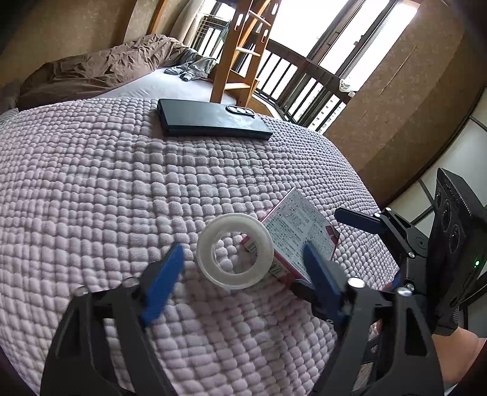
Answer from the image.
What's the z-distance of the wooden bunk ladder @ 242,83 from the camera? Answer in mm. Answer: Approx. 1215 mm
What's the z-distance of the white tape roll @ 230,221 from the camera? Answer in mm. Answer: Approx. 116 mm
Teleop here, how wide is the white tape roll @ 230,221 so I can set the jaws? Answer in mm. Answer: Approx. 47 mm
